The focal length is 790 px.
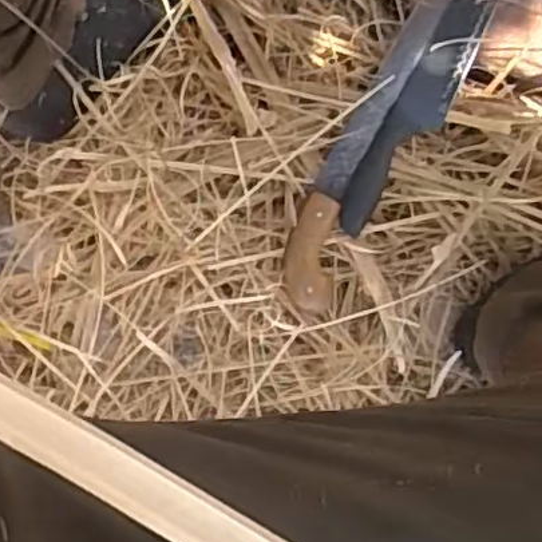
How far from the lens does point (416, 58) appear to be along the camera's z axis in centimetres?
67.7

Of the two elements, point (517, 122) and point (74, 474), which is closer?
point (74, 474)

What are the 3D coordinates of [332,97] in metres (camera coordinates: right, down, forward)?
(0.055, -0.155, 0.691)

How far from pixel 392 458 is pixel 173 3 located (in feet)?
1.770

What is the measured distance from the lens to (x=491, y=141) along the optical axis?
2.279ft

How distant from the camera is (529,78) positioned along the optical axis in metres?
0.686

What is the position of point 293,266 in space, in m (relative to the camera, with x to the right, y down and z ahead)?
(0.018, -0.004, 0.647)

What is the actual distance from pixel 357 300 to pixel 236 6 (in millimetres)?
297

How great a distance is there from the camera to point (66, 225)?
66.8 cm

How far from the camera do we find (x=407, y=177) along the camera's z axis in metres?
0.682

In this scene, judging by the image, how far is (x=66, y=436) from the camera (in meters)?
0.237

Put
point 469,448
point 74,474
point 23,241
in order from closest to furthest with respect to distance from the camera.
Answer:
point 74,474 < point 469,448 < point 23,241

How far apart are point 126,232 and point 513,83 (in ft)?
1.190

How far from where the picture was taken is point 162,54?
2.286ft

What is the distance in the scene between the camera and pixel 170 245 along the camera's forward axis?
0.674 metres

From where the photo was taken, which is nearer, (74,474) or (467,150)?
(74,474)

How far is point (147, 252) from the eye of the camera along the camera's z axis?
0.672 m

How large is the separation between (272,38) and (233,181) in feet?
0.439

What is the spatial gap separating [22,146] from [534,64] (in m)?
0.458

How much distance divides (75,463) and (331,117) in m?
0.495

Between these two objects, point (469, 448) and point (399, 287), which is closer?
point (469, 448)

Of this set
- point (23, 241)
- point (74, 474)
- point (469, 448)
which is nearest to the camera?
point (74, 474)

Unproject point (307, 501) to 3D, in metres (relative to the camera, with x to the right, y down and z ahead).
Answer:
(0.012, 0.078, 0.277)
